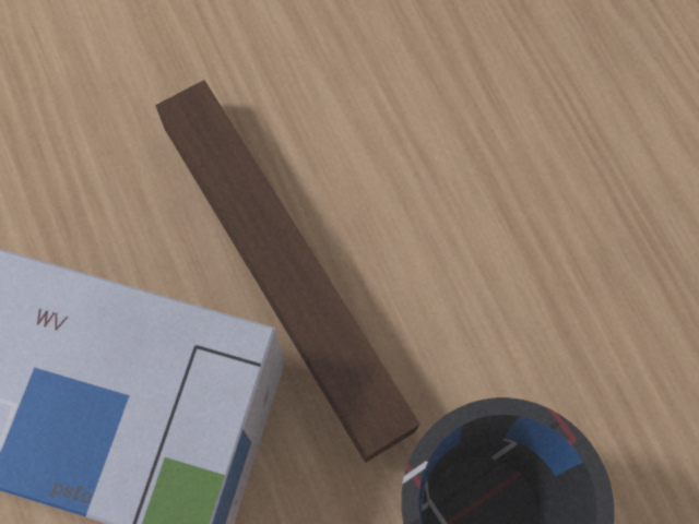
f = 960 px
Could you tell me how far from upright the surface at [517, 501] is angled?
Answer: About 90 deg.
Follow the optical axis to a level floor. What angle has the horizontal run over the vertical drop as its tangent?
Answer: About 18 deg.
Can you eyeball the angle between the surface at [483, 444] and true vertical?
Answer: About 10 deg.
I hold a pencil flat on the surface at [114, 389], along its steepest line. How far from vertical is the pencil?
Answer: About 90 deg.
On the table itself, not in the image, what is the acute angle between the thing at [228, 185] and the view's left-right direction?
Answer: About 59 deg.
